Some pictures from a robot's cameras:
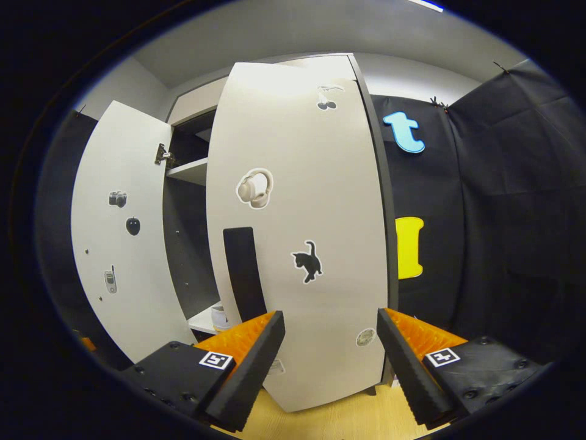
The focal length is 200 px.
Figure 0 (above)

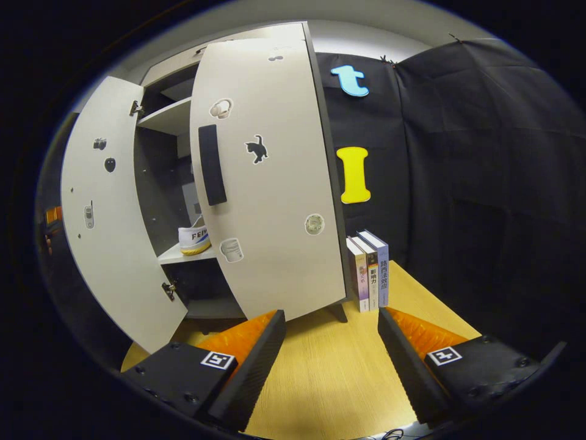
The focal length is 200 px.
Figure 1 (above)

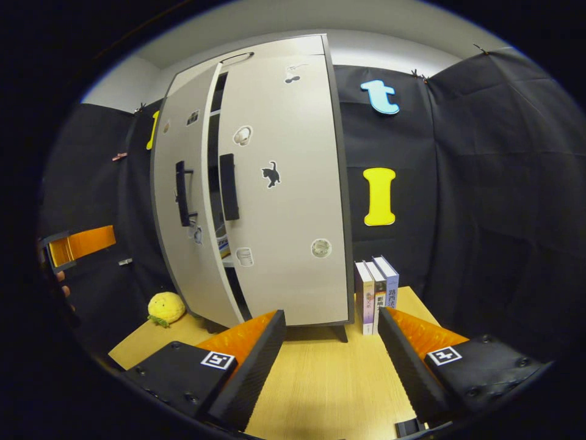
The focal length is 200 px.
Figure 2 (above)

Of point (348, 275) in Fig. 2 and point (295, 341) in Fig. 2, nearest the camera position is point (348, 275) in Fig. 2.
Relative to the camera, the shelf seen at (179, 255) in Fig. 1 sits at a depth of 17.2 in.
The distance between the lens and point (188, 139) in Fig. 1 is 24.1 in.
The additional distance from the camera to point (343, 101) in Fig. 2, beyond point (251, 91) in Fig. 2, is 16.1 in.
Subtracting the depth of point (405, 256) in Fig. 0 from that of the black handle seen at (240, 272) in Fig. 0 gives -17.5 in.
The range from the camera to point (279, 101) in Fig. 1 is 12.4 in.
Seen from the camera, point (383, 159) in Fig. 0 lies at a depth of 11.1 in.
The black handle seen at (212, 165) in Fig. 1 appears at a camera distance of 11.3 in.
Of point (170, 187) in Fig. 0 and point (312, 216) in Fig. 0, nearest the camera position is point (312, 216) in Fig. 0.
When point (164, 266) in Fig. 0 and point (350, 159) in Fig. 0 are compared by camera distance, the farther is point (164, 266) in Fig. 0.
